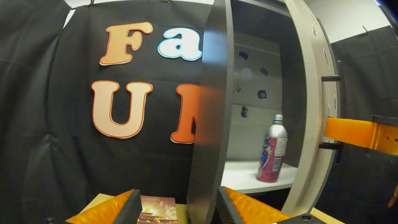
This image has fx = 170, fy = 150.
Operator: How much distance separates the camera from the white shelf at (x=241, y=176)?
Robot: 43cm
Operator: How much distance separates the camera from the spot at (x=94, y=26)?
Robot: 72cm
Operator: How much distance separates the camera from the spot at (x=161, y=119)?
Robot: 75cm
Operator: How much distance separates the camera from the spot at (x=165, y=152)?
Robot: 74cm
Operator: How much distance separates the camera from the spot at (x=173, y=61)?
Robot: 78cm
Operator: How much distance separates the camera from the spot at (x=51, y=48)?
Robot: 58cm
